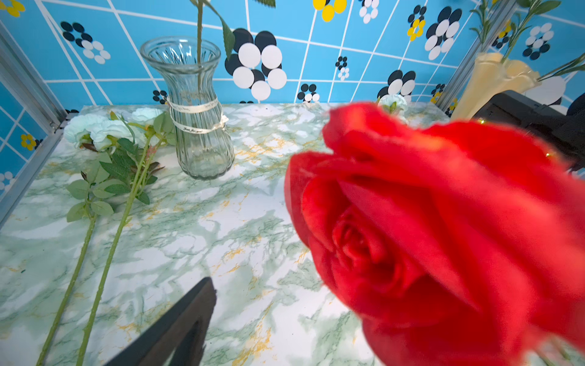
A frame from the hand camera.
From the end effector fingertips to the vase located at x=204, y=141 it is 329 millimetres.
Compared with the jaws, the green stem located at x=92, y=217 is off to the left.
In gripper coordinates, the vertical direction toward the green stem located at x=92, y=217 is down.
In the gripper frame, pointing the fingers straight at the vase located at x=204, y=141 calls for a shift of 172 millimetres to the left and 29 millimetres down.
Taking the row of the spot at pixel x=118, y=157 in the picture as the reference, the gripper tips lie below it.
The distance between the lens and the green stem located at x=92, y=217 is 318 millimetres.
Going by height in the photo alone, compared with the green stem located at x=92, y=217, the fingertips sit lower.
